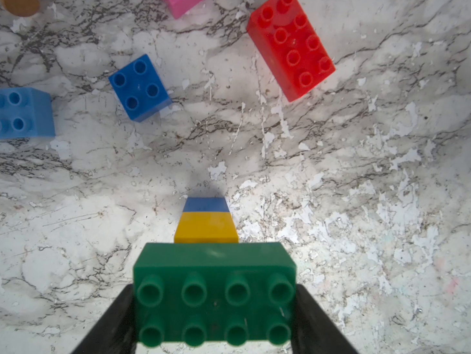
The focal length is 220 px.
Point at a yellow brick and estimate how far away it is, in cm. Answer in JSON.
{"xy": [203, 228], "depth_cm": 12.2}
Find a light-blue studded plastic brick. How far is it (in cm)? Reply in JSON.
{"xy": [4, 113], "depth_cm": 15.4}
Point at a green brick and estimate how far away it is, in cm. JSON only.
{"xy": [213, 291], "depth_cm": 8.1}
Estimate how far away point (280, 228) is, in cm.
18.5
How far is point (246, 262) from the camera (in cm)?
8.1
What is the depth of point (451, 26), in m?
0.169
